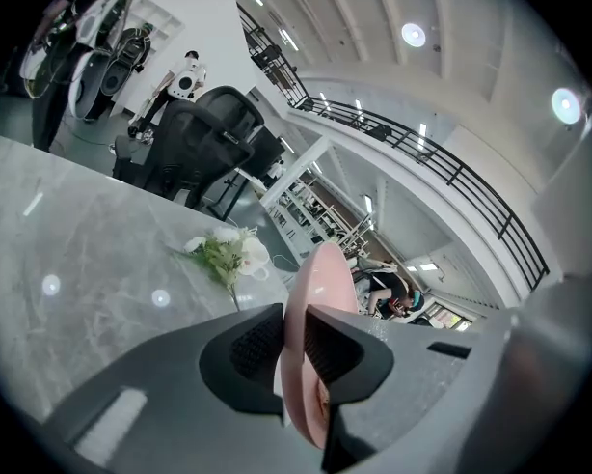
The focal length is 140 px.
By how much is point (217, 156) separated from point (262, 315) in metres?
0.764

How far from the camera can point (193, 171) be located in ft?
1.916

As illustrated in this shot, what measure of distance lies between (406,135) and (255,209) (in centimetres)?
361.6

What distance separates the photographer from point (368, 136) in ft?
7.809

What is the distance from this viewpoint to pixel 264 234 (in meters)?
2.685

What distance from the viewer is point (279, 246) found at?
2.809 meters

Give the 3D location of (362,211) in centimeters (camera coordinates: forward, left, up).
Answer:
(253.4, -122.1, 46.1)

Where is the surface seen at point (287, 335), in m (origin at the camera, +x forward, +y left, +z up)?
(0.096, 0.006, -0.073)

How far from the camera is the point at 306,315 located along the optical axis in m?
0.095

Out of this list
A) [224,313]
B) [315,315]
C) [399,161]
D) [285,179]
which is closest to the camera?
[315,315]

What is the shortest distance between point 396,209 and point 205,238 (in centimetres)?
412.8

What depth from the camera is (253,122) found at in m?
0.532

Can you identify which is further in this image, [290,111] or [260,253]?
[290,111]

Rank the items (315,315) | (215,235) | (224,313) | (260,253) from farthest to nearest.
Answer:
(260,253), (215,235), (224,313), (315,315)

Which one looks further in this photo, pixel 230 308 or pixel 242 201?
pixel 242 201

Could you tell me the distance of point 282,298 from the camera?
1.715 ft

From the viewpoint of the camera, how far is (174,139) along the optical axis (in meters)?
0.388

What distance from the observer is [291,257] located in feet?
9.749

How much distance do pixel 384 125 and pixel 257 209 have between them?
3500 mm

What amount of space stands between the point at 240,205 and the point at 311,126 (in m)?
2.821

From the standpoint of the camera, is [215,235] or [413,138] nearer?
[215,235]

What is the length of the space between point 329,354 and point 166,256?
1.279ft

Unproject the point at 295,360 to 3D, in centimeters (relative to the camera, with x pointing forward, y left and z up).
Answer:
(8.7, 0.0, -9.0)
